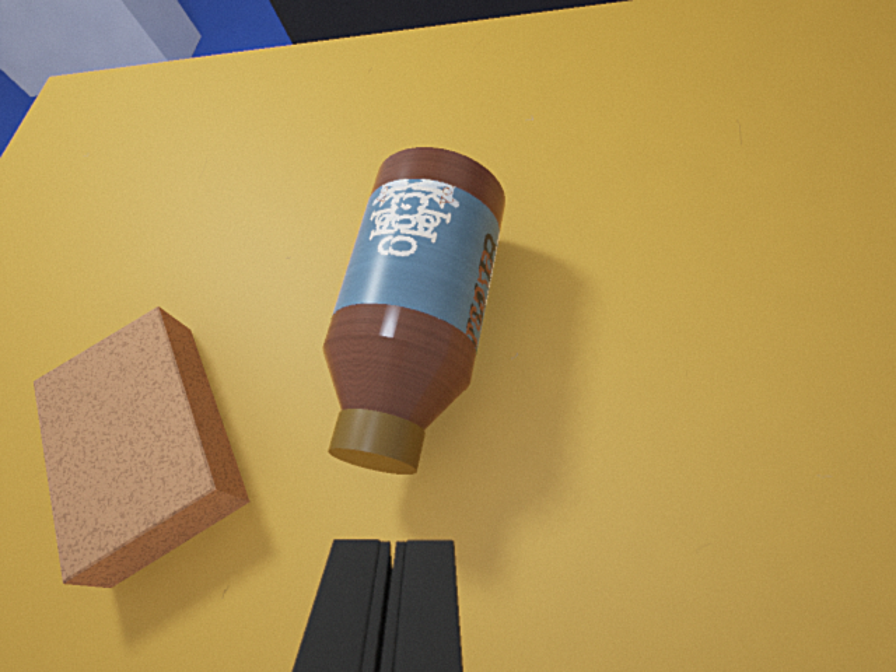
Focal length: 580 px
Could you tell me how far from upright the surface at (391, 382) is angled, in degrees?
Around 52°
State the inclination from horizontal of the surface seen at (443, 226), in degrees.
Around 31°
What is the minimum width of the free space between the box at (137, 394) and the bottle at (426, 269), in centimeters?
Around 5 centimetres
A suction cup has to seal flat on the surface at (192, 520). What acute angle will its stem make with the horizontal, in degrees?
Around 0°
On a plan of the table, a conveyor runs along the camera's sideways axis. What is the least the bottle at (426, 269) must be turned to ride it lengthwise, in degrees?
Around 78°
